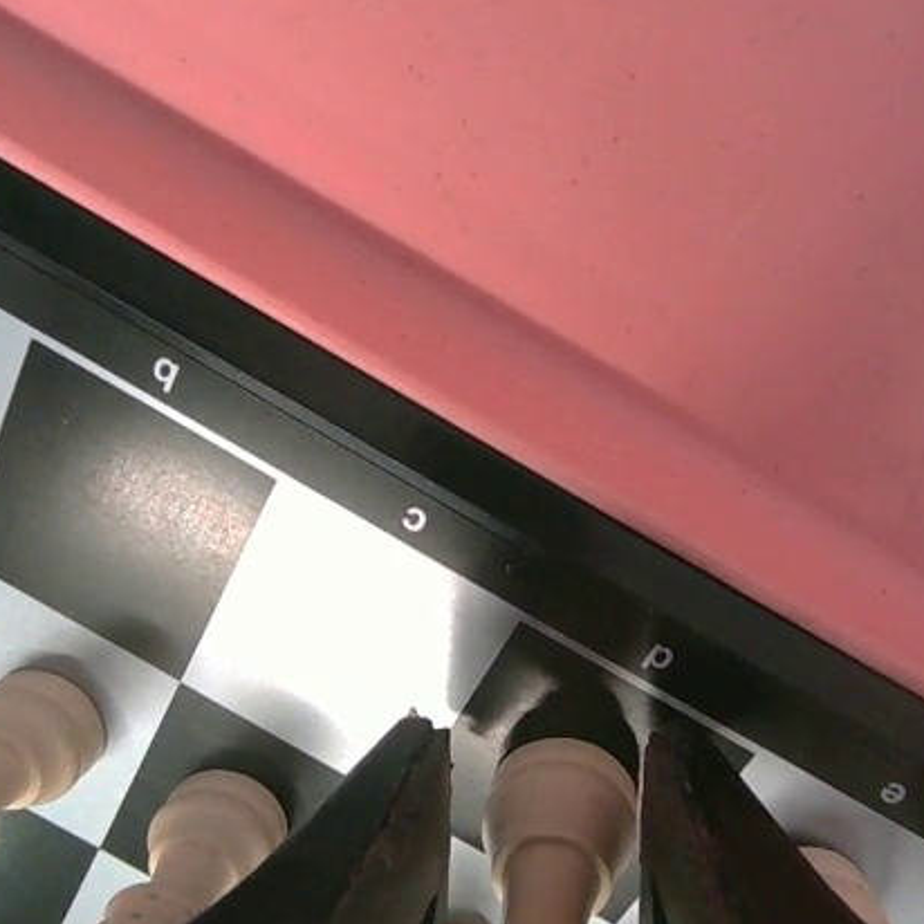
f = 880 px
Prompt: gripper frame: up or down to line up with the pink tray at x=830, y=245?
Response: Up.

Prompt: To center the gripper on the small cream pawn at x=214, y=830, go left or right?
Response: Left.

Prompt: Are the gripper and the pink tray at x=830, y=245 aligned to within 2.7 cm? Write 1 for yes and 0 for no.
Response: 0

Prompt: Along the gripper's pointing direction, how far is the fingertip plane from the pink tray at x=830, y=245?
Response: Approx. 1.0 in.

